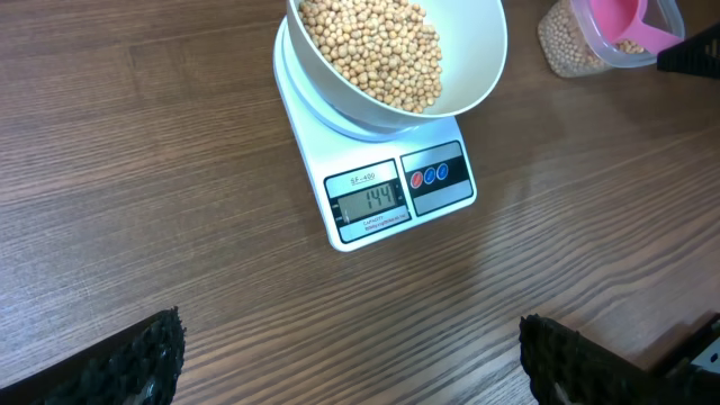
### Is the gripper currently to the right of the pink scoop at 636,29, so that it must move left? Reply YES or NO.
NO

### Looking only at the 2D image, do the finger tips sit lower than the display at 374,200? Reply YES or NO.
YES.

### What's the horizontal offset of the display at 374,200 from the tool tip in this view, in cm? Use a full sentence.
The lateral move that lines the hand up with the display at 374,200 is 1.0 centimetres right.

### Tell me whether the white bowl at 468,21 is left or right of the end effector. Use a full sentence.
Measured against the claw, the white bowl at 468,21 lies right.

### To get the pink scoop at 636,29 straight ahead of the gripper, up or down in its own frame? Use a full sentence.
To aim directly at the pink scoop at 636,29, the end effector must shift, in its own frame, up.

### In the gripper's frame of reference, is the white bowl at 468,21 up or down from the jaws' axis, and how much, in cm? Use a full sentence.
The up/down offset of the white bowl at 468,21 from the tool axis, in the end effector's frame, is 7.5 centimetres up.

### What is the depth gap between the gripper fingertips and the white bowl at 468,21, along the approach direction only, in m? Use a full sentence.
For the fingertips to be even with the white bowl at 468,21, the arm must advance 0.264 metres.

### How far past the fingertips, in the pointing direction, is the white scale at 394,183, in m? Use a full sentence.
Moving straight along its axis, the tool tip reaches the level of the white scale at 394,183 after 0.217 metres.

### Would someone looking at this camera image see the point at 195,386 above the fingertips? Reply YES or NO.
NO.

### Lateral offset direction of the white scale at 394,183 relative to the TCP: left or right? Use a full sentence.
The white scale at 394,183 lies to the gripper's right.

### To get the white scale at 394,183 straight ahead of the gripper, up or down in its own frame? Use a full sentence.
For pointing at the white scale at 394,183, the required vertical shift in the gripper frame is down.

